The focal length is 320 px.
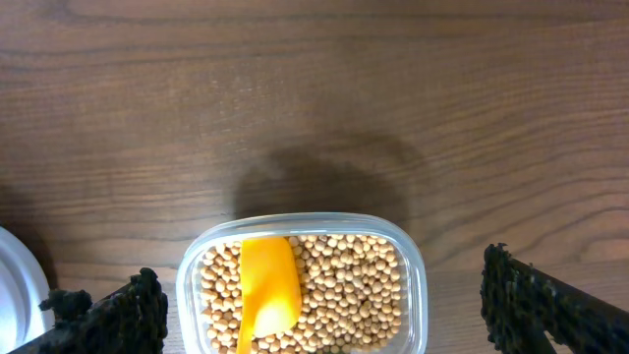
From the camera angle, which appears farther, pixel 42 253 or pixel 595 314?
pixel 42 253

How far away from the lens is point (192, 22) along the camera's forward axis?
0.25 meters

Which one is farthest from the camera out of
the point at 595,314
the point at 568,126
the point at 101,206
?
the point at 101,206

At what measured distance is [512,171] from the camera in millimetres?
258

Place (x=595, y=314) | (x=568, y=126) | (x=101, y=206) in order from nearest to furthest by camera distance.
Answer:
(x=595, y=314)
(x=568, y=126)
(x=101, y=206)

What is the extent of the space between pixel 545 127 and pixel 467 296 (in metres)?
0.15

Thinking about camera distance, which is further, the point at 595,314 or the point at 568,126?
the point at 568,126

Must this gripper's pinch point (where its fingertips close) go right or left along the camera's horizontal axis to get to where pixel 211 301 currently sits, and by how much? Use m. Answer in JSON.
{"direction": "left", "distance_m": 0.068}

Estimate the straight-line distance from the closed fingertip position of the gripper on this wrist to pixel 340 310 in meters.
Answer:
0.15

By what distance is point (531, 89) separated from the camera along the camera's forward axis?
25.0cm

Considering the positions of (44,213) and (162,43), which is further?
(44,213)

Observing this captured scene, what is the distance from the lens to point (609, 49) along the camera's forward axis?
24.4 centimetres

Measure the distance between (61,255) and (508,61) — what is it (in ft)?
1.35

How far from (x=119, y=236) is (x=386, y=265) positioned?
0.23m

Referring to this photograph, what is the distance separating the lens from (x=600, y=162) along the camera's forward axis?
255 millimetres

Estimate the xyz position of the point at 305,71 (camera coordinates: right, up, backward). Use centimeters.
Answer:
(-0.5, 8.3, -25.4)

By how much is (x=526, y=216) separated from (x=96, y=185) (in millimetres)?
365

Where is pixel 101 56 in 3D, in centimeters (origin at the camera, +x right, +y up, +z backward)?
(-17.2, 9.7, -25.8)

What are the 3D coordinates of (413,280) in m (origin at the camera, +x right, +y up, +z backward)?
(0.064, -0.067, -0.202)

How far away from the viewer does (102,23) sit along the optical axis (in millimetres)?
255

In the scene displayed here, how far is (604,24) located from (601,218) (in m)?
0.15

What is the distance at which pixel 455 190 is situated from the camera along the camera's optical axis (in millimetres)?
262

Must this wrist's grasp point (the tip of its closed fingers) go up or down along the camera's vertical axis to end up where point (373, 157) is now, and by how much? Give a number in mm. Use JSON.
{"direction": "up", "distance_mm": 49}

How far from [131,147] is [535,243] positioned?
350 millimetres

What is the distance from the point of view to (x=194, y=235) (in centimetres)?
27.6

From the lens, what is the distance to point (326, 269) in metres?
0.22

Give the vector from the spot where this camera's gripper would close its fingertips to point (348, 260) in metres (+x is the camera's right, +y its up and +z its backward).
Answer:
(0.026, -0.024, -0.126)
